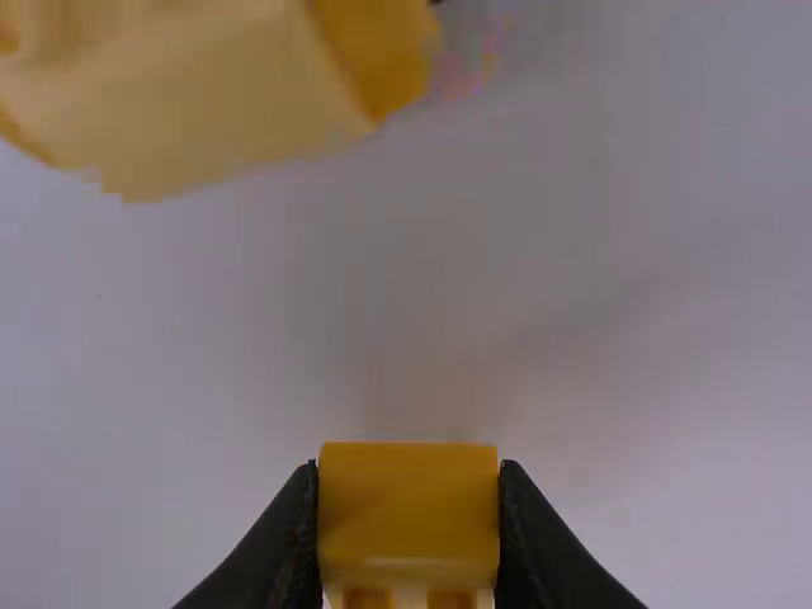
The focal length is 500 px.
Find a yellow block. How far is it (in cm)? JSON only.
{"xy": [407, 510], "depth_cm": 8.7}
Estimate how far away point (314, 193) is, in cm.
9.4
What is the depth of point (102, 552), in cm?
17.5
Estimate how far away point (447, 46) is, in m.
0.079
